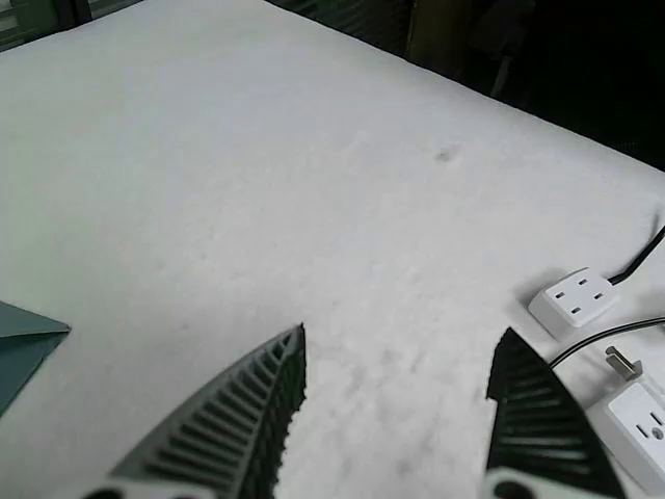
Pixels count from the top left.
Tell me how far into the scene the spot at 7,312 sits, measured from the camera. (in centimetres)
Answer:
24.1 cm
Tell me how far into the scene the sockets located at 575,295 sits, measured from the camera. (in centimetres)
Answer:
27.7 cm
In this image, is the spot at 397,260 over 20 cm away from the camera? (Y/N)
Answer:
Y
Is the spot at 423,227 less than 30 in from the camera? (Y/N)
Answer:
Y
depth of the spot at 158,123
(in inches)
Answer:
14.2 in
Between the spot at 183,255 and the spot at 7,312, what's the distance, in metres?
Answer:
0.092 m
